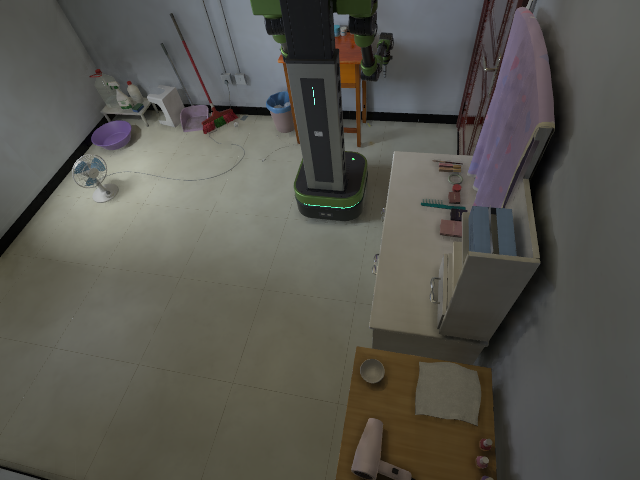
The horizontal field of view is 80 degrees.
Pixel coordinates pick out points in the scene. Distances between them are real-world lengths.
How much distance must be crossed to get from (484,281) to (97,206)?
3.03m

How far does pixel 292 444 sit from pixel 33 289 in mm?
2091

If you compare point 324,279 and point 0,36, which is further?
point 0,36

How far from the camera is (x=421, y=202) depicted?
5.877 feet

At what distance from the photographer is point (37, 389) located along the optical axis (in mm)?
2222

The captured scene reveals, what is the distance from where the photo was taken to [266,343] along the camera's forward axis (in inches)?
88.56

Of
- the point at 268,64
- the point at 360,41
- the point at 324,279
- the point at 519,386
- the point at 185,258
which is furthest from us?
the point at 268,64

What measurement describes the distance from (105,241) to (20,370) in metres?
0.96

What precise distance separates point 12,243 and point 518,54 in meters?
3.48

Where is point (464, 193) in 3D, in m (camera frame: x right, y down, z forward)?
(0.676, -0.218, 1.798)

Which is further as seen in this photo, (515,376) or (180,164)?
(180,164)

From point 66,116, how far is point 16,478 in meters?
2.78

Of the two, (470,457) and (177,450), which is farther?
(177,450)

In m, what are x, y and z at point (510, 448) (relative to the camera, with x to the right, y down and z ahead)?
(0.580, 0.635, 1.170)

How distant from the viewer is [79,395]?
2.18 meters

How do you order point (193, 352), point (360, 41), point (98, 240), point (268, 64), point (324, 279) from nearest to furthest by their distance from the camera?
point (360, 41), point (193, 352), point (324, 279), point (98, 240), point (268, 64)

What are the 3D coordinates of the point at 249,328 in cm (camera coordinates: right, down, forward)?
(-42.5, 53.3, 231.7)

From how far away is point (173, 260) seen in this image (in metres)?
2.68

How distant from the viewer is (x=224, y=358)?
2.22 metres

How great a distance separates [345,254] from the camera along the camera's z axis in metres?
2.56

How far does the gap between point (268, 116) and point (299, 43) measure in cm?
180.9

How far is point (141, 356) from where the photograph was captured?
7.476 ft

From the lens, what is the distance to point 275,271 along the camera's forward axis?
2540mm
